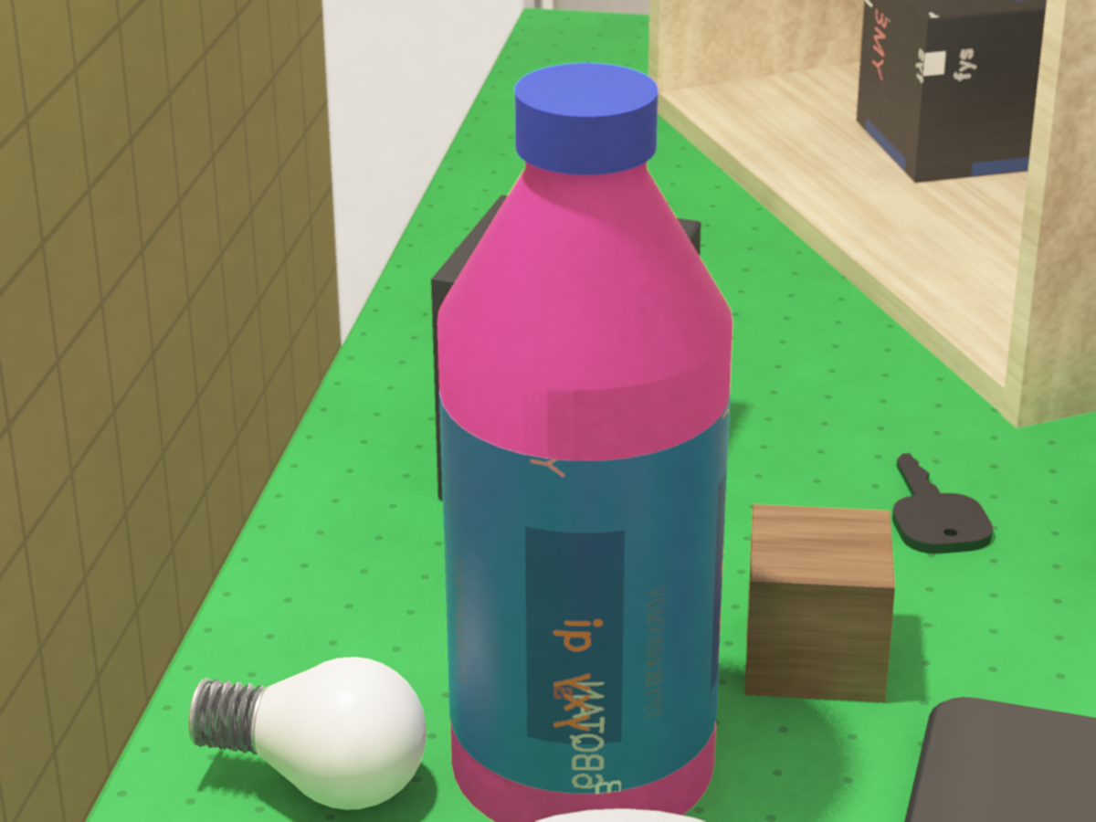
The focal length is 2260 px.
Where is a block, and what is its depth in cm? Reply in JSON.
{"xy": [819, 603], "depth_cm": 56.4}
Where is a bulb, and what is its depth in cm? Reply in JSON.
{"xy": [321, 729], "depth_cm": 52.2}
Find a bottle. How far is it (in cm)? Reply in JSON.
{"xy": [584, 472], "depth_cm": 48.0}
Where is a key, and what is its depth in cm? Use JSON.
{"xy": [937, 515], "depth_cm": 64.8}
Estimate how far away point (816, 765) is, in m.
0.555
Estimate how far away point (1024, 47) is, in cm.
82.0
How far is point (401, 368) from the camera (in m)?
0.733
